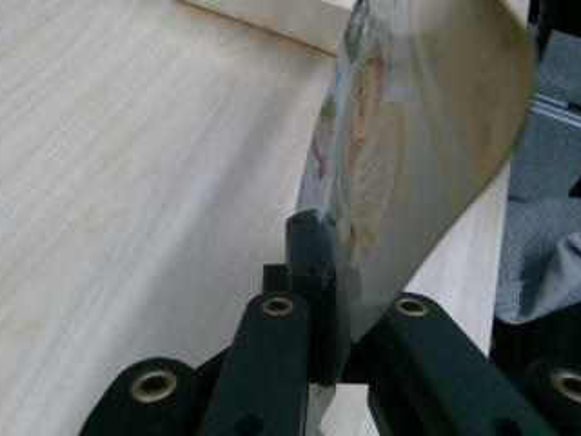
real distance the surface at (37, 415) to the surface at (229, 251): 12.7cm.
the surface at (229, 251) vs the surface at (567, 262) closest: The surface at (229, 251).
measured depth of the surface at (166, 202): 25.7cm.
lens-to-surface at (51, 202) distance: 24.7cm.
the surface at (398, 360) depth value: 6.3cm.
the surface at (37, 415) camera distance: 18.9cm.
